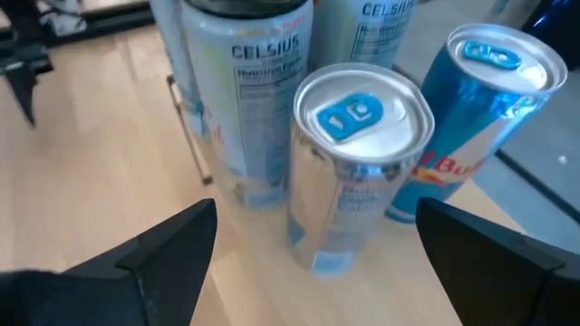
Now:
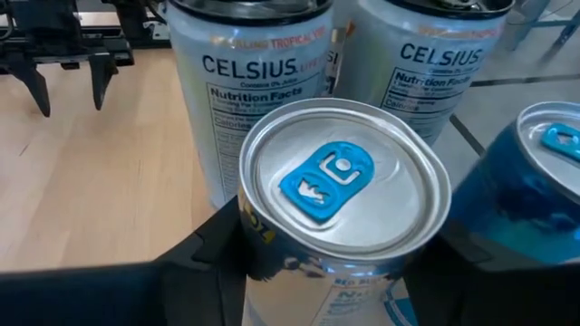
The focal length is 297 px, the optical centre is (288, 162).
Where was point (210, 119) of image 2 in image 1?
[235, 94]
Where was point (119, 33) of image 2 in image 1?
[12, 36]
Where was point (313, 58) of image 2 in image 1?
[307, 31]
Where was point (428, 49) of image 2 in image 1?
[381, 5]
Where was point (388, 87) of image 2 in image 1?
[356, 38]
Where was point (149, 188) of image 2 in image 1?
[126, 188]
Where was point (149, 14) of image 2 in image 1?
[43, 8]
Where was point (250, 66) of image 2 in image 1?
[270, 47]
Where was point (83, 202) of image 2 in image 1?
[63, 221]
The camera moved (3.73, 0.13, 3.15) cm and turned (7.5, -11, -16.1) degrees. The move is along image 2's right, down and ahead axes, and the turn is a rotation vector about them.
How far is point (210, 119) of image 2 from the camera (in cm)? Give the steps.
Same point in image 1: (235, 94)
Lens distortion: small
Corrected for the turn = (235, 94) rotated by (-7.5, 11, 16.1) degrees = (307, 130)
Disparity in x = 307 - 210 = 97 px
Pixels from centre = 307 - 288 = 19 px
Depth = (focal length * move right - pixels from centre * move ahead) / disparity = (297 * 3.73 - 19 * 3.15) / 97 = (1107.81 - 59.85) / 97 = 1047.96 / 97 = 10.8 cm
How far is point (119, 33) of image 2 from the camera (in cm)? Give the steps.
Same point in image 1: (12, 36)
Lens distortion: small
Corrected for the turn = (12, 36) rotated by (-7.5, 11, 16.1) degrees = (144, 41)
Disparity in x = 144 - 119 = 25 px
Pixels from centre = 144 - 288 = -144 px
Depth = (focal length * move right - pixels from centre * move ahead) / disparity = (297 * 3.73 - (-144) * 3.15) / 25 = (1107.81 - (-453.6)) / 25 = 1561.41 / 25 = 62.5 cm
